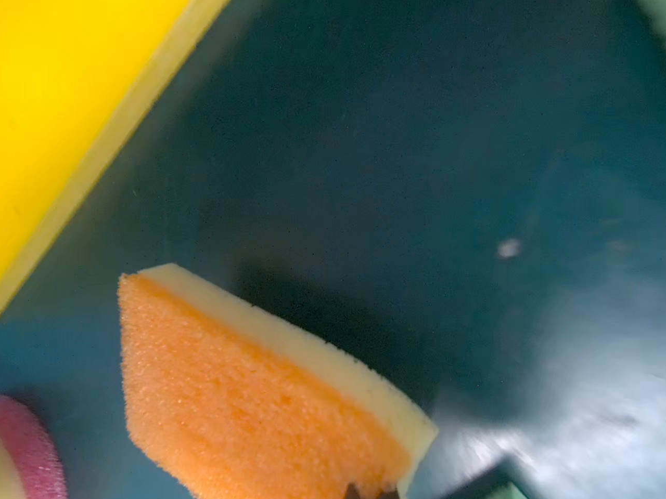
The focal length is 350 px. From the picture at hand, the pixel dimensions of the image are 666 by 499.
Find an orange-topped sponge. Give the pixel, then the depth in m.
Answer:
[253,423], 0.103 m

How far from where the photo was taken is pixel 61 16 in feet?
0.603

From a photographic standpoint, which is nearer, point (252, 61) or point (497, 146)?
point (497, 146)

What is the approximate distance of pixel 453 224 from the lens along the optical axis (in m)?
0.119

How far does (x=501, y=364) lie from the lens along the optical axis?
11.2cm

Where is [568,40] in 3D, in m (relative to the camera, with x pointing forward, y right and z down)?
(0.104, 0.070, -0.056)

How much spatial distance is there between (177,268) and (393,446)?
0.100 metres

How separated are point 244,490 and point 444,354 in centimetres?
7.9

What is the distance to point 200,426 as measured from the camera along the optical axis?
4.57 inches

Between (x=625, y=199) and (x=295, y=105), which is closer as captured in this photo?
(x=625, y=199)

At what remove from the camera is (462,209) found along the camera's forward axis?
0.118 metres

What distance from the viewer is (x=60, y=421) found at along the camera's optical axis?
0.223m

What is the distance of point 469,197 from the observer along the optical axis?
11.7 centimetres

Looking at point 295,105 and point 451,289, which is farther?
point 295,105

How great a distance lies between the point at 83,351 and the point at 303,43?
19.3 centimetres

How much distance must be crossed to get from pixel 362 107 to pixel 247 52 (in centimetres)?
5.5

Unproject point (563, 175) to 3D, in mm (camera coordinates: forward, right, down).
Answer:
(104, 71, -21)

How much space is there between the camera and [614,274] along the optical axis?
98mm
